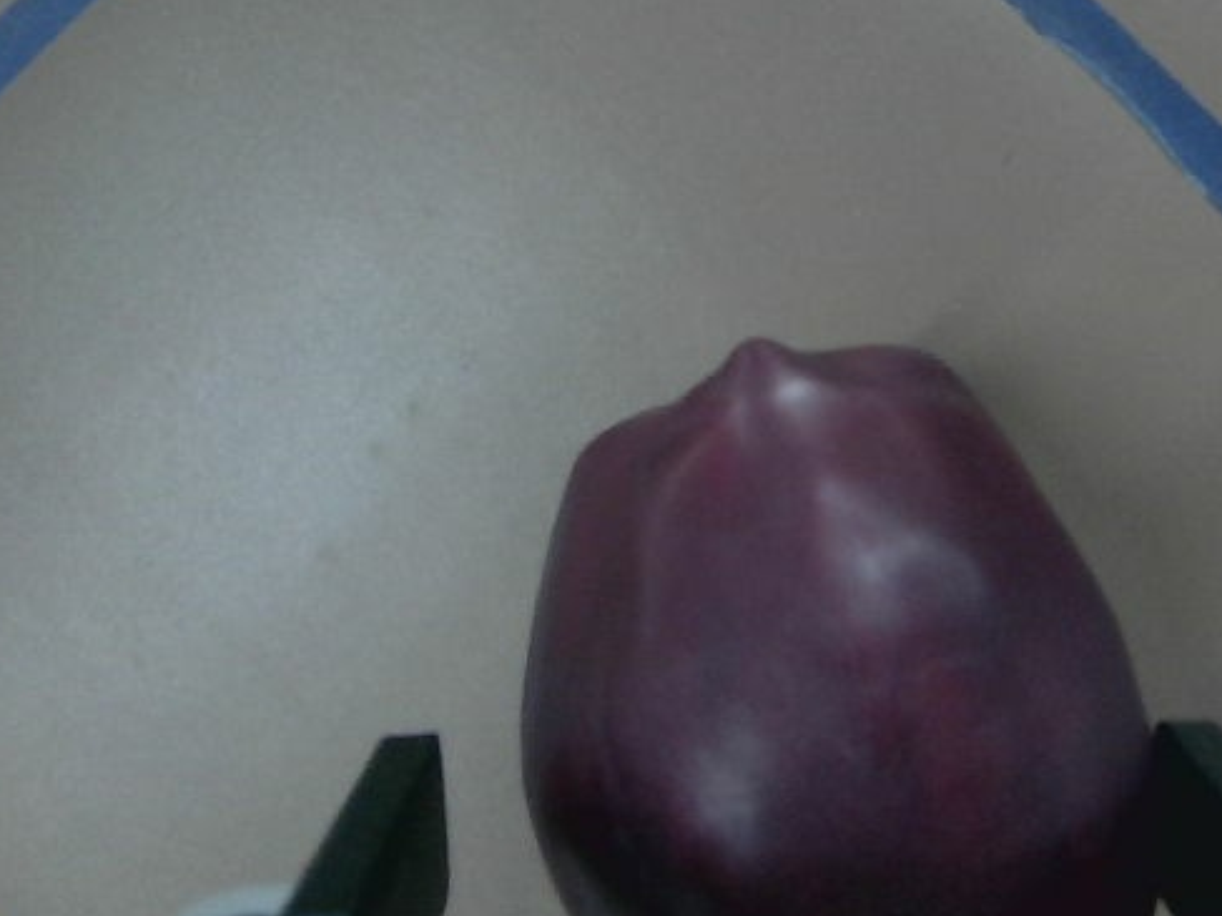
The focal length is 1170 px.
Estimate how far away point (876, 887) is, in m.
0.124
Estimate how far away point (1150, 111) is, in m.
0.184
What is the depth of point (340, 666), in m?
0.191
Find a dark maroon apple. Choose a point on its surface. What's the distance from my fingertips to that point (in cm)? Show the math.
Where the fingertips would meet: at (791, 756), depth ≈ 16.0 cm
Dark maroon apple: at (831, 706), depth ≈ 12.8 cm
Ahead = object depth - fingertip depth = 12.8 - 16.0 = -3.2 cm
Right of the fingertips ≈ 0.2 cm
Down from the fingertips ≈ -1.7 cm
Total distance = √(ahead² + right² + down²) = √((-3.2)² + 0.2² + (-1.7)²) = 3.6 cm
